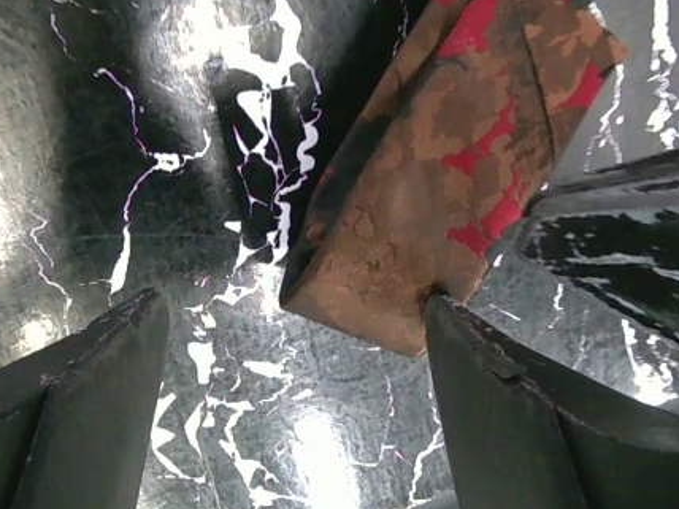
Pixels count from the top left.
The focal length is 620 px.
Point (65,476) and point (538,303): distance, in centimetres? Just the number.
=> 17.0
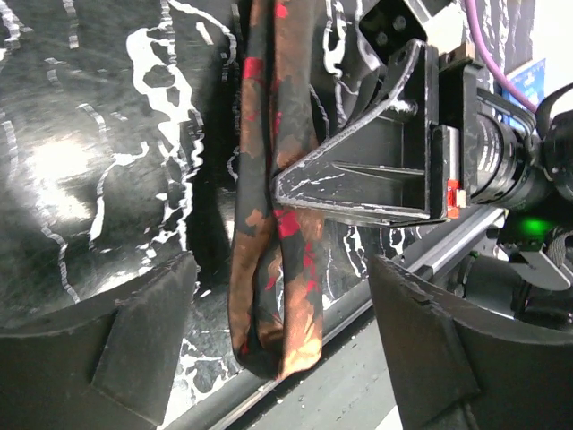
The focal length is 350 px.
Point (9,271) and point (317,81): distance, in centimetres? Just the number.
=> 20.1
